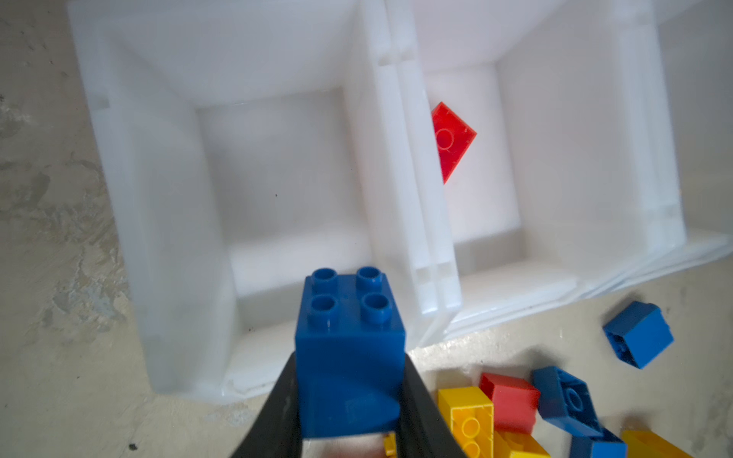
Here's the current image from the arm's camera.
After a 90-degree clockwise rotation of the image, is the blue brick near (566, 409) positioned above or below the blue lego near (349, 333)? below
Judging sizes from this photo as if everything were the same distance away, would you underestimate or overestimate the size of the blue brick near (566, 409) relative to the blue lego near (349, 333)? underestimate
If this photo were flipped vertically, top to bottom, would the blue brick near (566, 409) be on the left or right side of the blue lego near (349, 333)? right
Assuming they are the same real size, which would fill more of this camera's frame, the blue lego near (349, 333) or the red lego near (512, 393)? the blue lego
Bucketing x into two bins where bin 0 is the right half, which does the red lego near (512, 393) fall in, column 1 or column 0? column 0
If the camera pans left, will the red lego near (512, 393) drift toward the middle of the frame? no
